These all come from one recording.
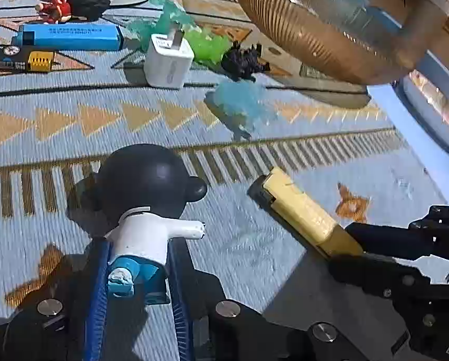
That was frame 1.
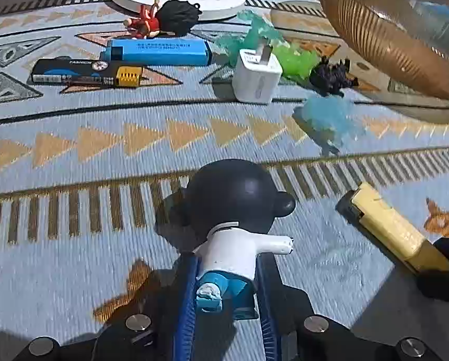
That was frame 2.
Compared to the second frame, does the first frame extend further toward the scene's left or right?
right

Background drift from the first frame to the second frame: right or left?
right

